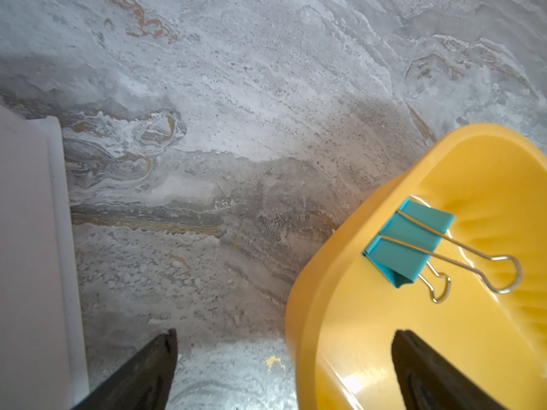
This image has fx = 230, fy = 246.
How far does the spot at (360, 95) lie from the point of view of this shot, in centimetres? 16.3 centimetres.
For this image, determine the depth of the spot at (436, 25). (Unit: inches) 7.4 inches.
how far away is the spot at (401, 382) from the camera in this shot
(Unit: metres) 0.086 metres.
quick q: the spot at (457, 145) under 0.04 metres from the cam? No.
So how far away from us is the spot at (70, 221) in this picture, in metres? 0.121 metres.
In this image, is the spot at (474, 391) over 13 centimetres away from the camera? No.
